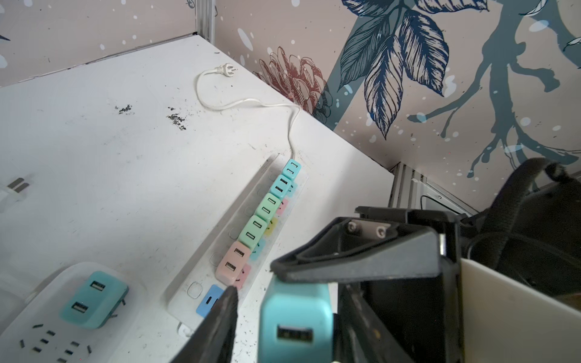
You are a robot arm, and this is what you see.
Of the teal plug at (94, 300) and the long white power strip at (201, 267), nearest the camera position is the teal plug.
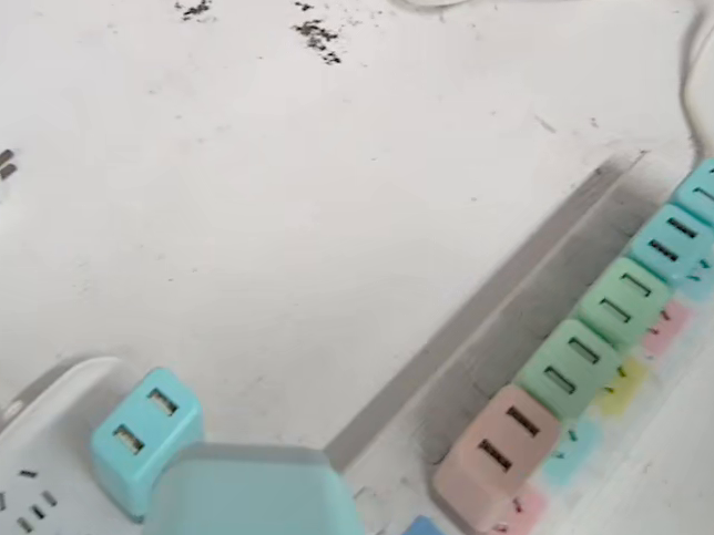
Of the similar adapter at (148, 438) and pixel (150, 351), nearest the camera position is the similar adapter at (148, 438).
